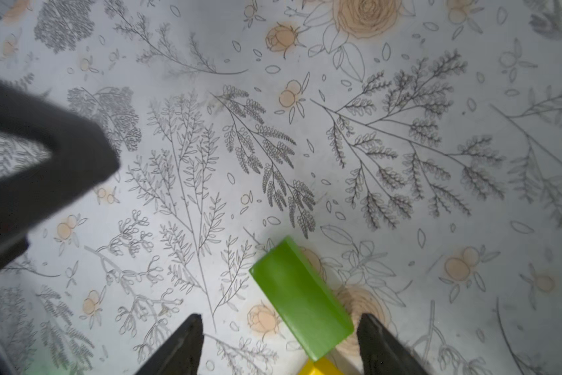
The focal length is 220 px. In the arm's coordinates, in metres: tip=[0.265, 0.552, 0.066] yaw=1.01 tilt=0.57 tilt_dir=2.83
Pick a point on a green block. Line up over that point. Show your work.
Green block: at (317, 319)
Where the gripper would land: (290, 301)
Gap right in the image ~ 0.014 m
Gap up in the image ~ -0.008 m
Image right, in the arm's axes = (cos(yaw), sin(yaw)) = (cos(1.01), sin(1.01)) = (0.532, 0.847)
Image up, in the arm's axes = (-sin(yaw), cos(yaw)) = (-0.847, 0.532)
Move = gap right * image right + gap up * image up = 0.014 * (0.532, 0.847) + (-0.008) * (-0.847, 0.532) = (0.014, 0.008) m
Target = tip + move = (0.265, 0.552) + (0.014, 0.008) = (0.279, 0.560) m
Distance to move = sqrt(0.014**2 + 0.008**2) = 0.016 m
Already lined up (within 0.02 m)? 0.016 < 0.02, so yes
